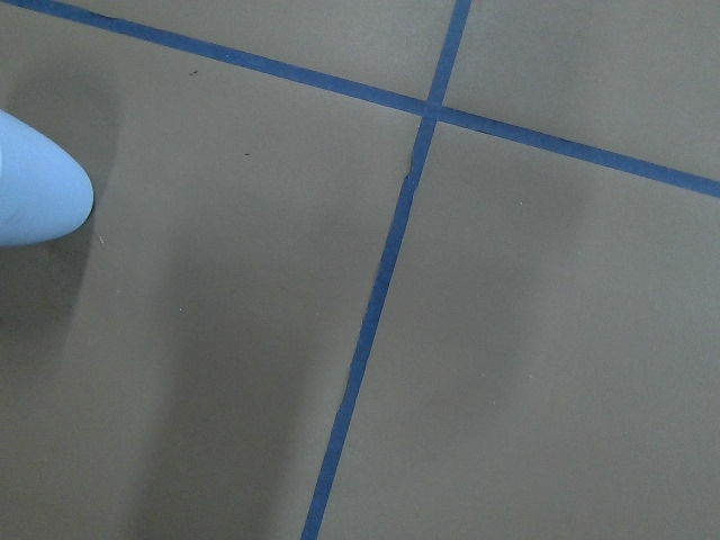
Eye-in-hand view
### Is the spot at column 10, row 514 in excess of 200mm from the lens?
yes

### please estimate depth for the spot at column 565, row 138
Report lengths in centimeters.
about 34.3cm

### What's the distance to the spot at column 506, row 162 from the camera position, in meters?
about 0.343m

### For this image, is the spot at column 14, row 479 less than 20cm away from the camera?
no

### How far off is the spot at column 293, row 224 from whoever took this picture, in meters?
about 0.345m

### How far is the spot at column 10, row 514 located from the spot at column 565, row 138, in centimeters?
about 44.5cm

